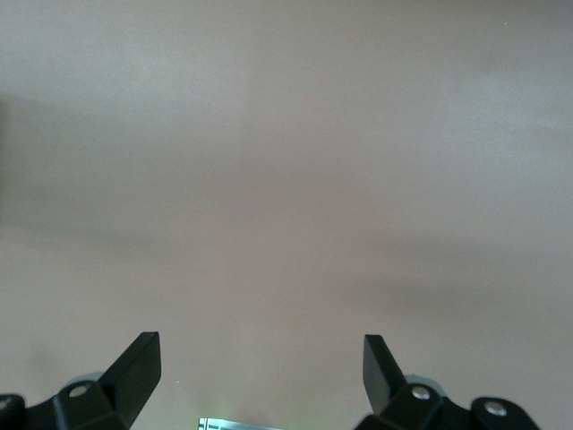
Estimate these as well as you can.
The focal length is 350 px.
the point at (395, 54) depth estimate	21in
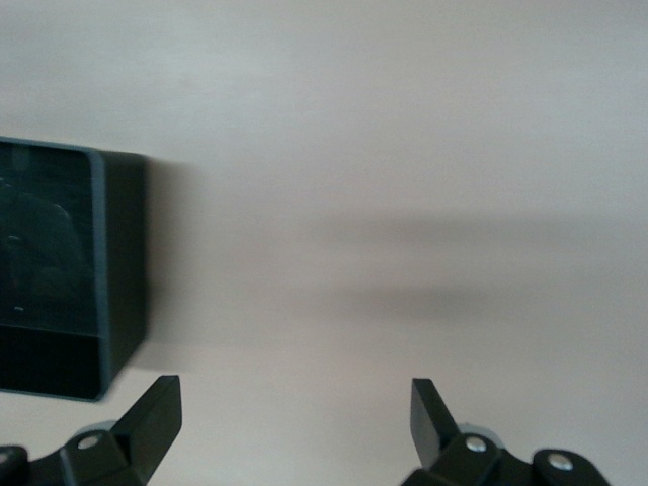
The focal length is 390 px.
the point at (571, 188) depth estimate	16in
